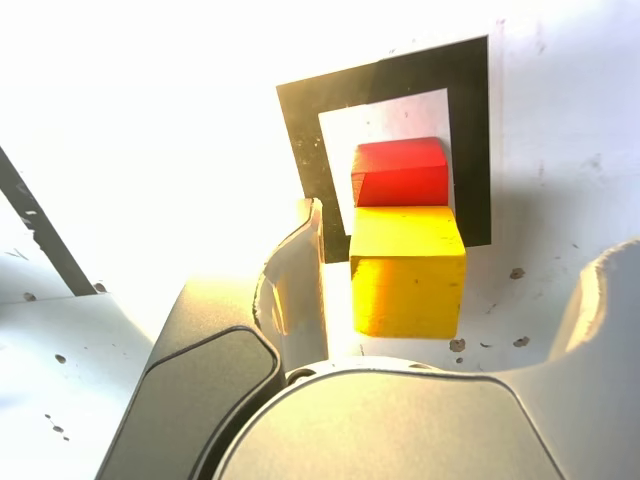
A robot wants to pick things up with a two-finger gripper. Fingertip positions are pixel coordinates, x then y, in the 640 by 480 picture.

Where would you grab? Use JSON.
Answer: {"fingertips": [[329, 244], [480, 238]]}

